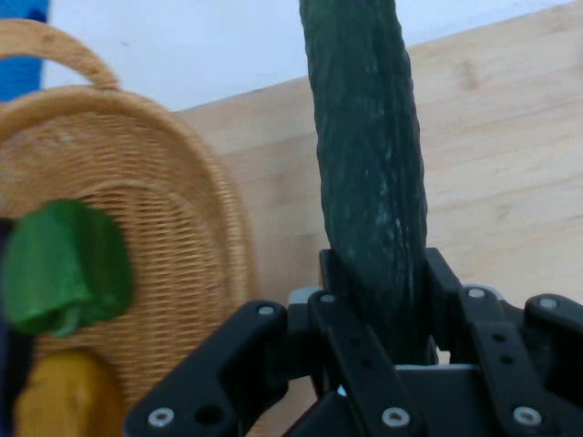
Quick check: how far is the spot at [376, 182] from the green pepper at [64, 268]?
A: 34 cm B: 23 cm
B
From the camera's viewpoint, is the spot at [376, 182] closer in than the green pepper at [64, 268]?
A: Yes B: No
A
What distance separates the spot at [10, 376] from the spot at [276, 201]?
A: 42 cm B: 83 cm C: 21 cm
C
